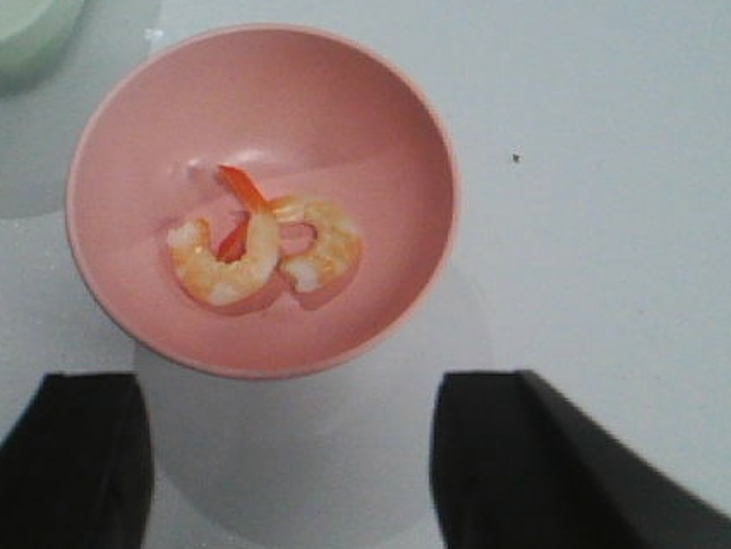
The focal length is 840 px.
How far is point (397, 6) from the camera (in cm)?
39.2
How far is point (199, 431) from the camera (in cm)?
31.0
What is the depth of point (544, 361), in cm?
31.7
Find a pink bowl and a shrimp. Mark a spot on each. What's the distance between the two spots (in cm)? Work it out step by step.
Pink bowl: pixel (289, 103), depth ≈ 33.3 cm
Shrimp: pixel (332, 254), depth ≈ 32.2 cm
Gap across the image ≈ 6.2 cm
Depth gap = 33.3 - 32.2 = 1.1 cm
Straight-line distance = √(gap across the image² + depth gap²) = √(6.2² + 1.1²) = 6.3 cm
